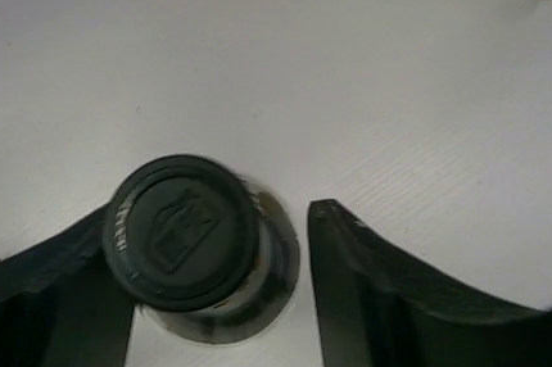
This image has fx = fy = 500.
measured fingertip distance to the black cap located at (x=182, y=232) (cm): 5.1
